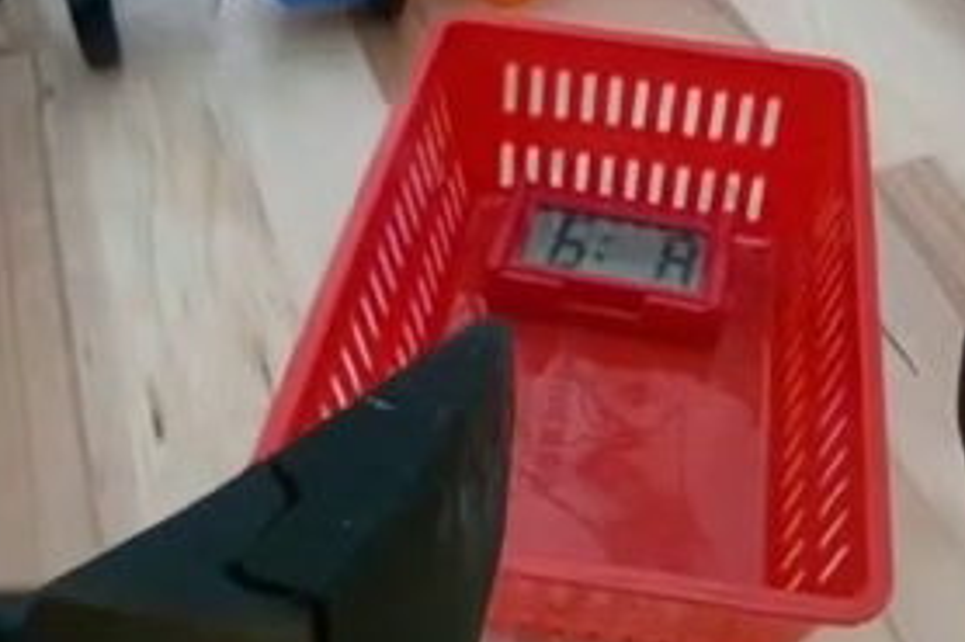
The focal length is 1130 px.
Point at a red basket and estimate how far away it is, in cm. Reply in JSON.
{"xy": [695, 497], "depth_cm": 26.2}
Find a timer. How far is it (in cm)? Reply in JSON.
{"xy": [605, 262], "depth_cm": 29.6}
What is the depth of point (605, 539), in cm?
25.3
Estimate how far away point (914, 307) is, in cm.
31.3
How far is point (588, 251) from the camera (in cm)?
29.9
